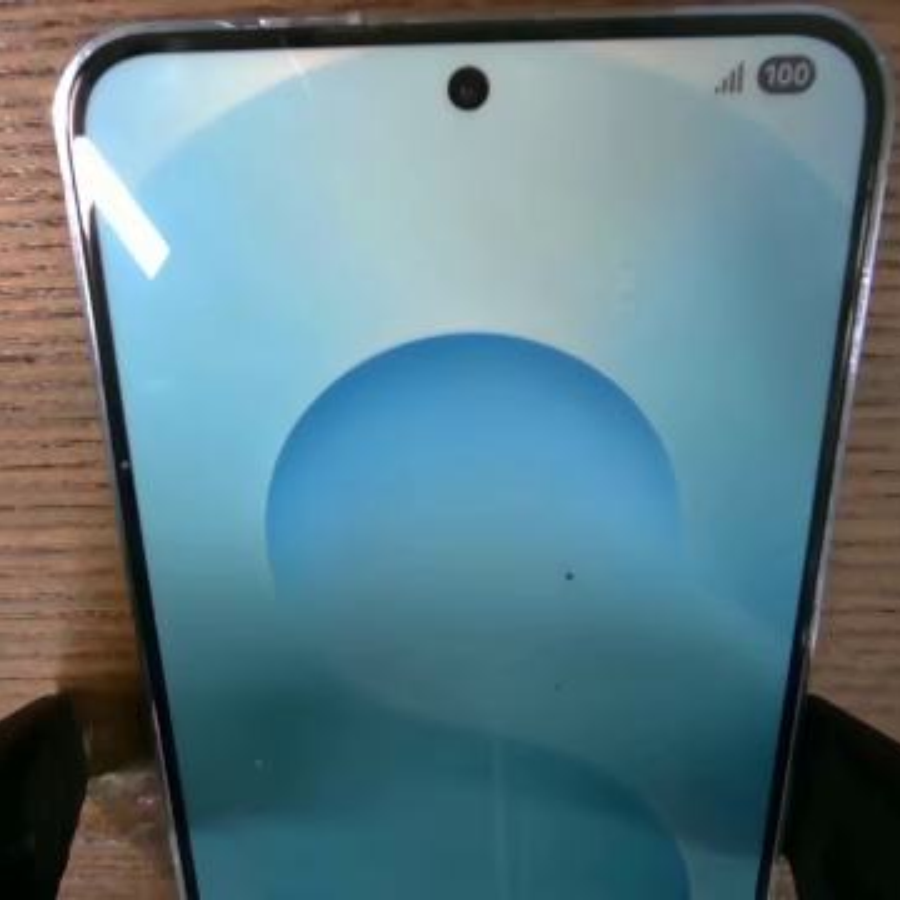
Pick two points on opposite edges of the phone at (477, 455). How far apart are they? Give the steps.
Actual span ≈ 7.1 cm
Edge pixels: (111, 455), (838, 455)
Span in pixels = 838 - 111 = 727 px
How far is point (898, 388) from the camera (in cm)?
8.6
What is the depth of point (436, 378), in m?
0.074
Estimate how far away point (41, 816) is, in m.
0.085
